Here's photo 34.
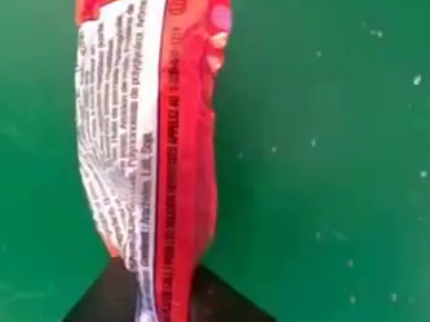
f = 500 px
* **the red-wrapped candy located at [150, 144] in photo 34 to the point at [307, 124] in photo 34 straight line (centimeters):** 4.0
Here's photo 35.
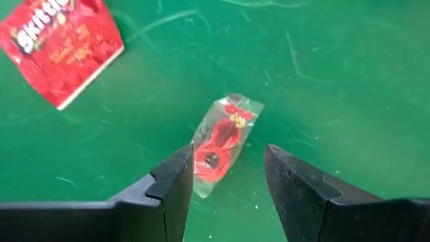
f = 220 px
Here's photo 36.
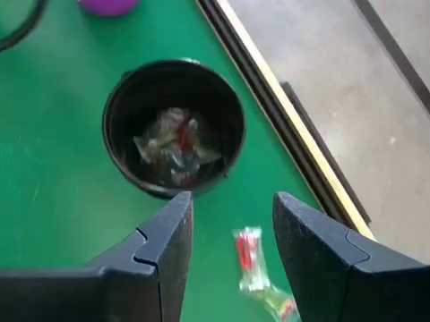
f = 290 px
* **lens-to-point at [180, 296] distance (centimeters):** 8.3
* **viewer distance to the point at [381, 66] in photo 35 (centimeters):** 14.2
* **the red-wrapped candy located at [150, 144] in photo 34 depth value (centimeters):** 9.2
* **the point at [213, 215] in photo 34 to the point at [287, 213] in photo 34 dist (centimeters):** 2.4
